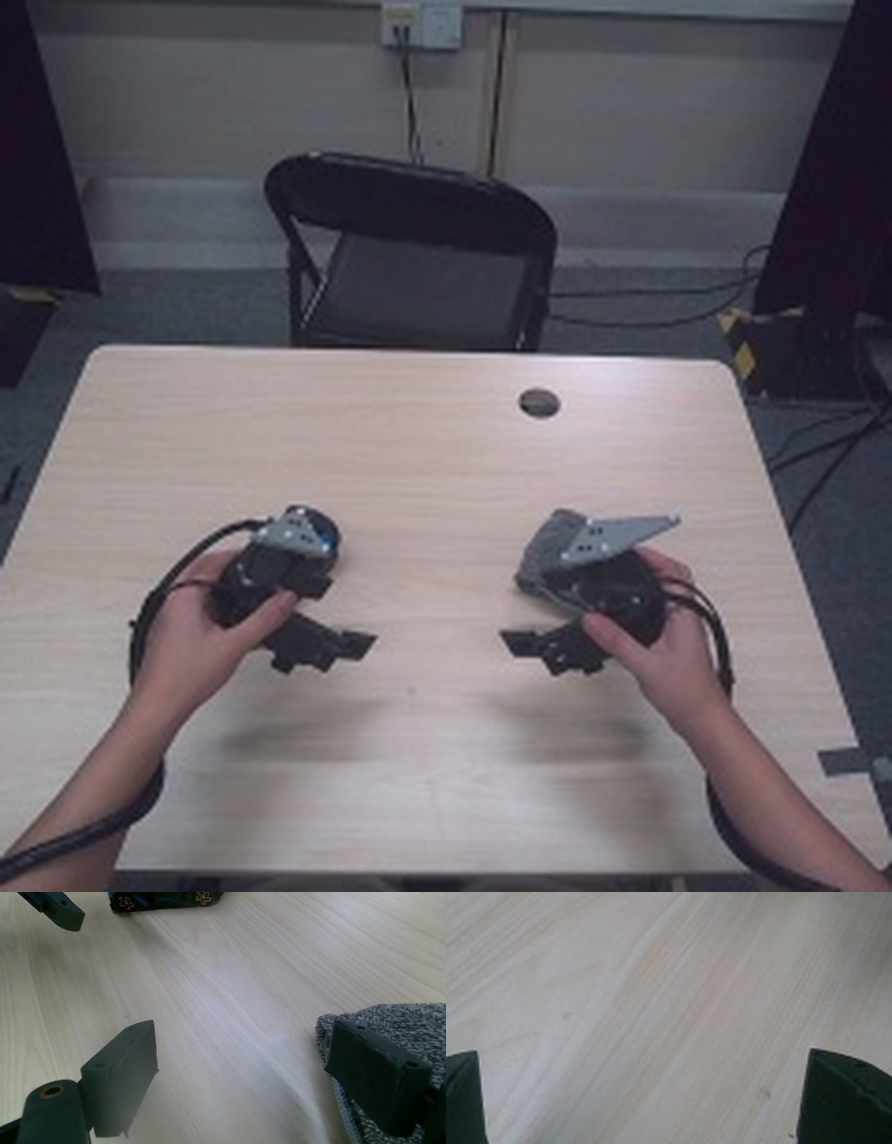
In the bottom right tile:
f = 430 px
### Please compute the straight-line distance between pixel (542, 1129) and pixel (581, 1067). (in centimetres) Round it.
3 cm.

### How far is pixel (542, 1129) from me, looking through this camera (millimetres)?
143 mm.

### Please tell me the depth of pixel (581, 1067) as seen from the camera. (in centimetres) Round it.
16 cm.

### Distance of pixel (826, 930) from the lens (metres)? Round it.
0.24 m.

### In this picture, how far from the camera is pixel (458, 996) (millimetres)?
157 mm.

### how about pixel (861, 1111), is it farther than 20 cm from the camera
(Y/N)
N.

